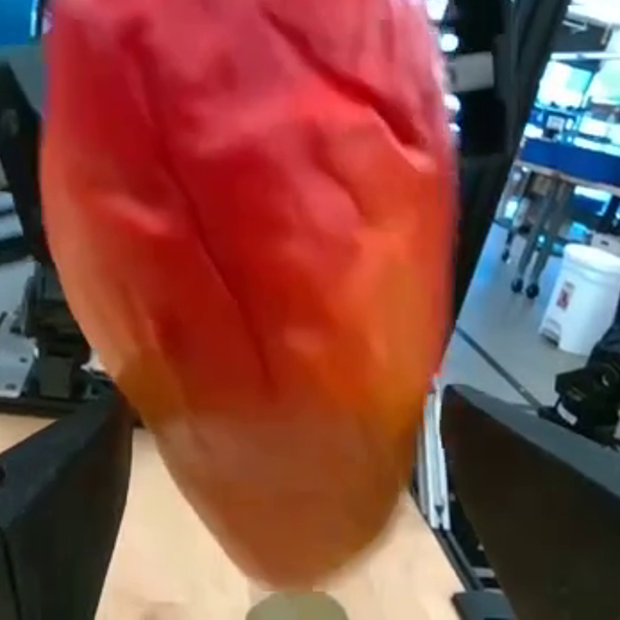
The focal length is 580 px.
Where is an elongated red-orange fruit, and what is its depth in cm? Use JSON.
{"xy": [249, 170], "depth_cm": 6.6}
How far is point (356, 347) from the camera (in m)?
0.07
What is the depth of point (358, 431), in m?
0.08
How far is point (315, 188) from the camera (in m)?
0.07
